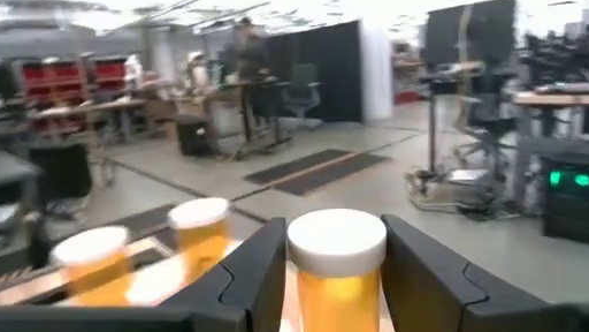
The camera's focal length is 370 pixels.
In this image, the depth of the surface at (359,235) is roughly 0.09m.
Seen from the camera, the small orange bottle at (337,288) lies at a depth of 0.09m.
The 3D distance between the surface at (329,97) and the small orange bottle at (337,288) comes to 5.86m.
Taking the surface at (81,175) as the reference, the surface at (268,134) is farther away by 1.56m.
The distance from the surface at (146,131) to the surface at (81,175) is 2.53m.
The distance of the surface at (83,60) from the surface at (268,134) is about 2.87m.
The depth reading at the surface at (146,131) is 5.92m.
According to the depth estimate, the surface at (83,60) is 5.26m from the camera.
